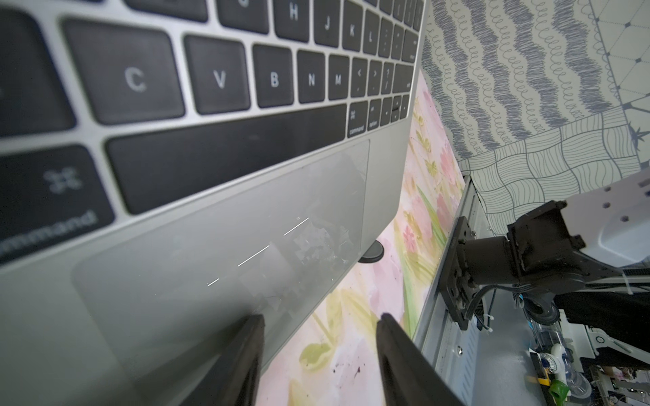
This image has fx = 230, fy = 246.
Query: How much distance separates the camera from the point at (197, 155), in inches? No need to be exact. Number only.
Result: 2
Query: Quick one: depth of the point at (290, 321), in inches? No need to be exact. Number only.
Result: 5
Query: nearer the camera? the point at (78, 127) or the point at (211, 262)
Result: point at (78, 127)
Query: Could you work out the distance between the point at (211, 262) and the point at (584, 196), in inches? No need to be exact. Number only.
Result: 14
